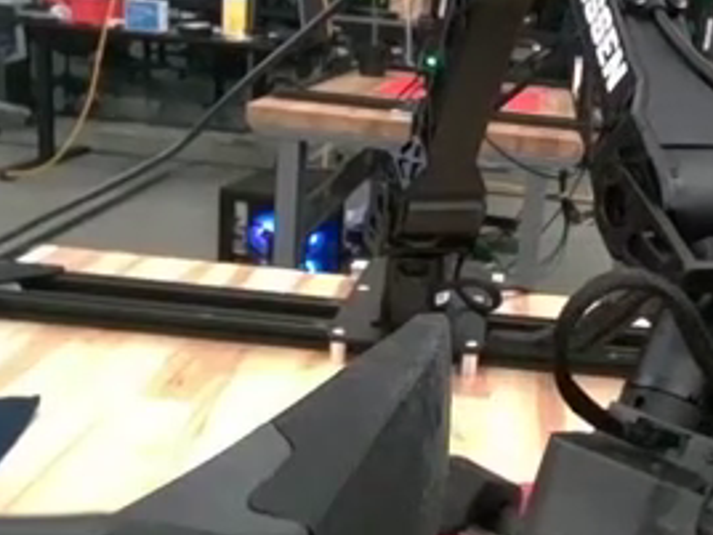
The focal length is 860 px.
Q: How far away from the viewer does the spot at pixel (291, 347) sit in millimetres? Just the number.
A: 746
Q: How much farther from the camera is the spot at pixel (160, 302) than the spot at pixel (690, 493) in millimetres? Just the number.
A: 537
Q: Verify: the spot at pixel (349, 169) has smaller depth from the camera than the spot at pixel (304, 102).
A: No.
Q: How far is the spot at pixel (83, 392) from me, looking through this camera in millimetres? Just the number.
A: 662
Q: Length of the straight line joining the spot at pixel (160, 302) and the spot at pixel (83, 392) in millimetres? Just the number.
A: 157
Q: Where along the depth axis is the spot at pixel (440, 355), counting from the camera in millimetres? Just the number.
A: 96
